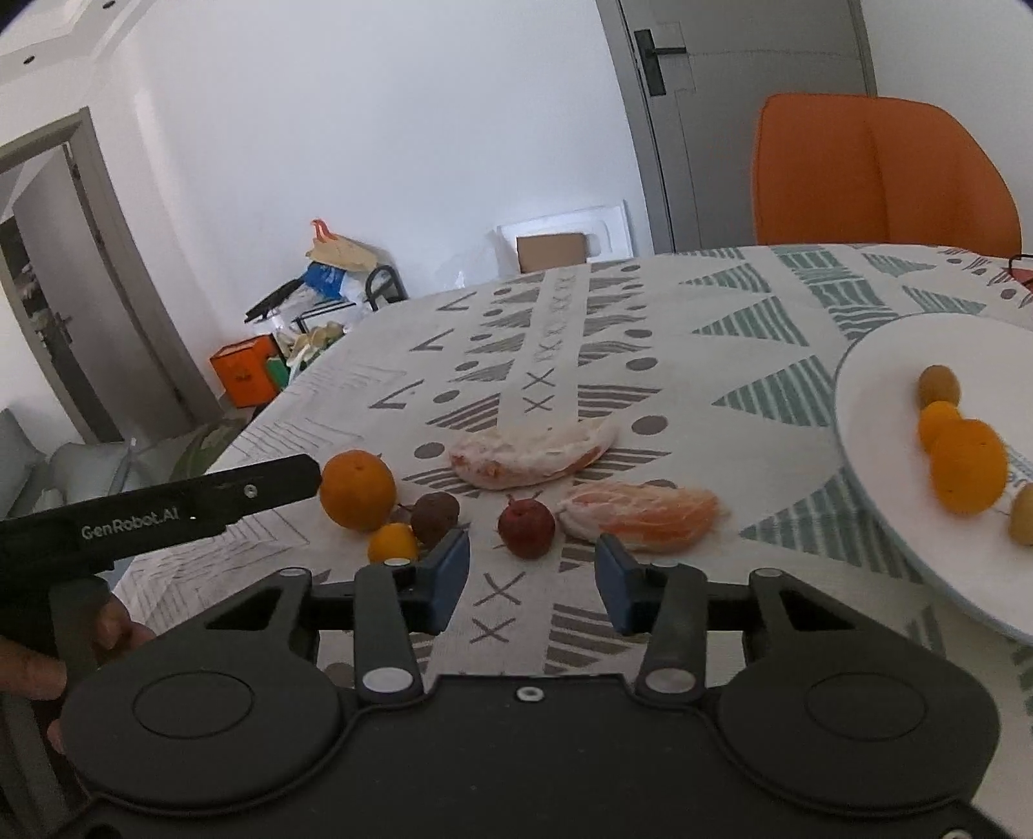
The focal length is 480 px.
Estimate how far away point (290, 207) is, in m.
1.705
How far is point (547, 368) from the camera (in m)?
0.301
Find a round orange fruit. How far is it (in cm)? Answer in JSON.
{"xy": [937, 415], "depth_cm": 15.7}
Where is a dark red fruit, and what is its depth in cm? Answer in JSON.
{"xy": [525, 523], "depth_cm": 19.4}
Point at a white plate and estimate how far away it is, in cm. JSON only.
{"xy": [877, 406], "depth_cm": 17.5}
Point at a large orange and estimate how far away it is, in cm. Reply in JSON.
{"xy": [356, 490], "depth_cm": 22.3}
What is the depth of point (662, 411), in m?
0.247
